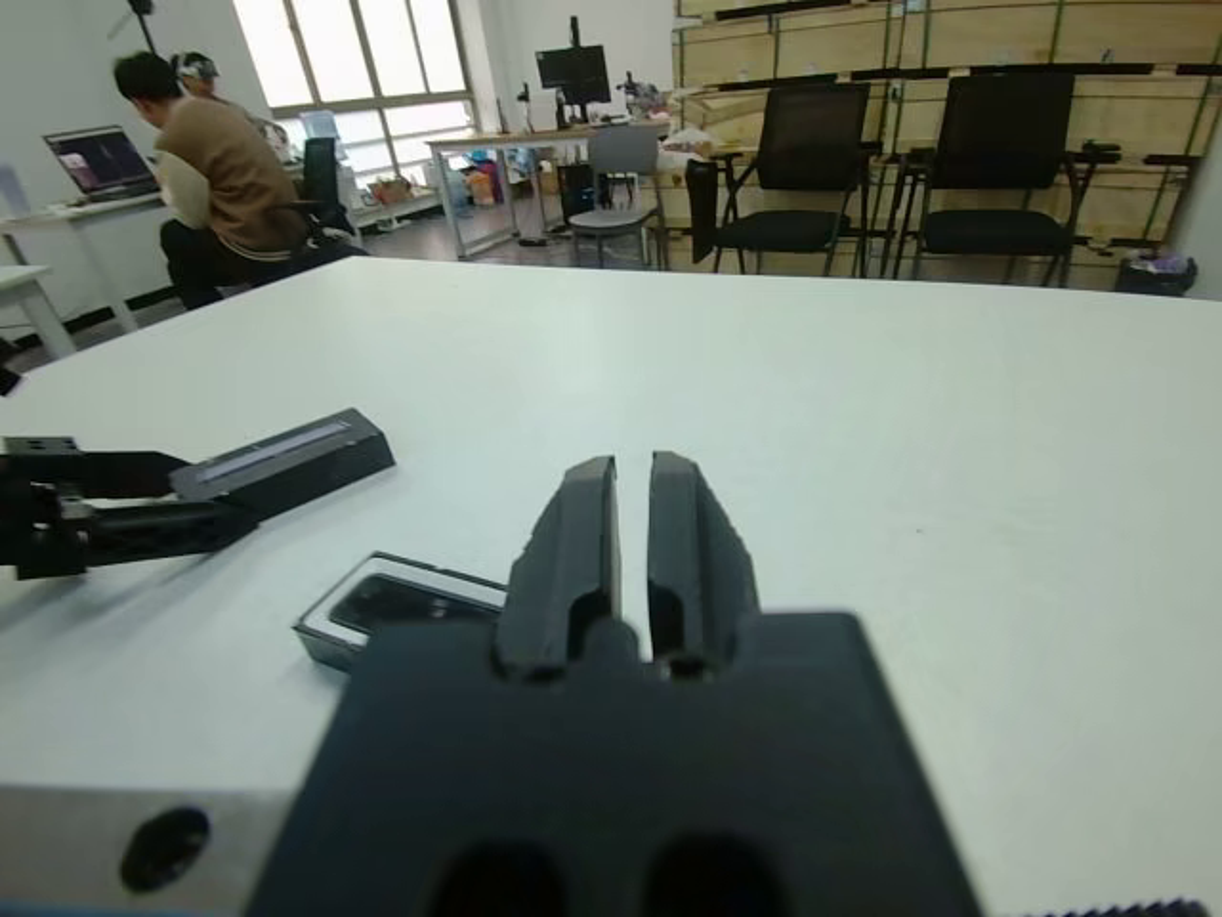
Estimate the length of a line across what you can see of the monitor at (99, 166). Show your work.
True size ~ 22.0 cm
Opposite edges: (92, 128), (104, 188)
Size in pixels = sqrt((104 - 92)**2 + (188 - 128)**2) = 61 px
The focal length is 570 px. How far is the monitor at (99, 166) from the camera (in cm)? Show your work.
Depth = focal length * true size / size in pixels = 570 * 22.0 / 61 = 205.6 cm
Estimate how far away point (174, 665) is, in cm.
24.6
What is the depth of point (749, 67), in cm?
274.3
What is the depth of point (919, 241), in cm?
217.0
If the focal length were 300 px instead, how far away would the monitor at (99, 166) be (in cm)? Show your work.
Depth = focal length * true size / size in pixels = 300 * 22.0 / 61 = 108.2 cm
